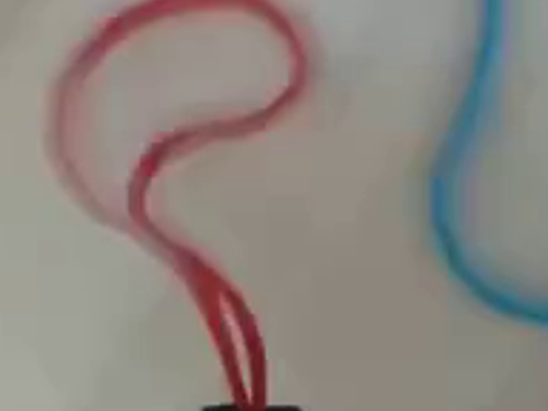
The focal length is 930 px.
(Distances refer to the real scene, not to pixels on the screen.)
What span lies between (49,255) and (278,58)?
1.87 inches

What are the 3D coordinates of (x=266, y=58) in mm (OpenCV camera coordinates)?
(-2, -21, 140)

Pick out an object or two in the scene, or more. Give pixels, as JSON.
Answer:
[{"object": "red rubber band", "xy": [172, 109]}]

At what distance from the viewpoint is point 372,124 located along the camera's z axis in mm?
138

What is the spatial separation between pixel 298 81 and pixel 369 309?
0.116 ft

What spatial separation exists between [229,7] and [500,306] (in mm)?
59

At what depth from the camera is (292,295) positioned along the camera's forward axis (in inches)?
5.57

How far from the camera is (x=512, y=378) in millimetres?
137

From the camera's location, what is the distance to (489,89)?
0.136 m

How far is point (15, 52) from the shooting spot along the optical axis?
146mm

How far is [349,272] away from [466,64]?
0.033 m

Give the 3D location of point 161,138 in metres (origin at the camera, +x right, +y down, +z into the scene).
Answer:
(-0.018, -0.010, 0.143)

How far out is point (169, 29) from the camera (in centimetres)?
14.2

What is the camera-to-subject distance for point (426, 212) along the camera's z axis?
0.138 metres

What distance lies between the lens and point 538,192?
13.6 centimetres
